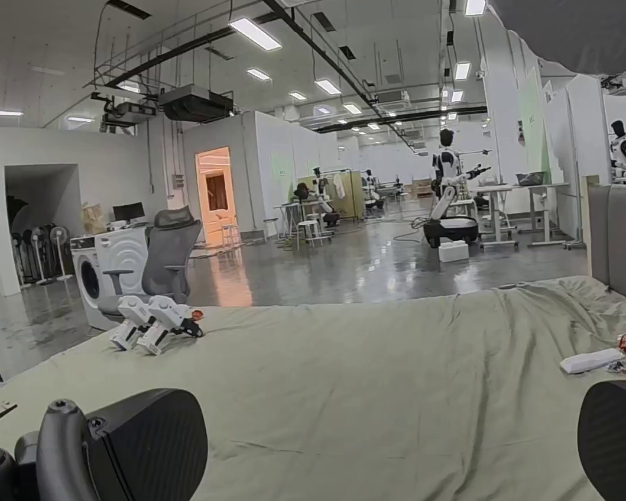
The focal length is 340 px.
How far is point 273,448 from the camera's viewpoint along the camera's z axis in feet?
1.845

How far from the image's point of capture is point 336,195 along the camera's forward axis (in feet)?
24.962

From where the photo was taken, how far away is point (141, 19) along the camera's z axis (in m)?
5.683

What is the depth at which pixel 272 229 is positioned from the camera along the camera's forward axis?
7.496 meters

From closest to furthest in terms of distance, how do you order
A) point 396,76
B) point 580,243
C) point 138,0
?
point 580,243 < point 138,0 < point 396,76

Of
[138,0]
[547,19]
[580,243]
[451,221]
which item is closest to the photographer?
[547,19]

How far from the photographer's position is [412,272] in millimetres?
3376

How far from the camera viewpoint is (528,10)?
79.9cm

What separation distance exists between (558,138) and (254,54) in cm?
681.4

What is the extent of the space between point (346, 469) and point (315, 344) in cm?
51.6

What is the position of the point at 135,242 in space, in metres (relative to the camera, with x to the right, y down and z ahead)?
(-1.649, -0.040, 2.894)

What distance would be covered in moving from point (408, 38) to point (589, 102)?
238.62 inches

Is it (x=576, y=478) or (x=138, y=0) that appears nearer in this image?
(x=576, y=478)

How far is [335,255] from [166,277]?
3190mm

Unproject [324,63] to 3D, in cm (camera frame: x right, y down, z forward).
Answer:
(9.5, -437.8, 718.5)

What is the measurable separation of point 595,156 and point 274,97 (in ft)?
23.875

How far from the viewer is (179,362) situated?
3.229 ft

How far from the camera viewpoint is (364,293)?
9.991 feet

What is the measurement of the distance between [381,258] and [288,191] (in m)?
4.234

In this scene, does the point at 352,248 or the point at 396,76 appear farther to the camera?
the point at 396,76

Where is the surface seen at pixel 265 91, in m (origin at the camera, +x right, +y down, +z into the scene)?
(-1.335, -3.837, 7.722)

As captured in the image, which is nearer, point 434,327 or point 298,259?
point 434,327

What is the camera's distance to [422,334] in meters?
0.904
